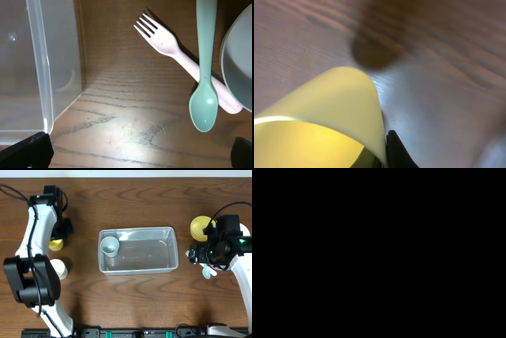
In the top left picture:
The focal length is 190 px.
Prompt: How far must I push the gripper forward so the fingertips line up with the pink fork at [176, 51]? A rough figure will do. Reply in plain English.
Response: Looking down the gripper's axis, the fingertips are behind the pink fork at [176, 51] by 0.14 m.

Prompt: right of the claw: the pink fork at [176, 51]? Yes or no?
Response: yes

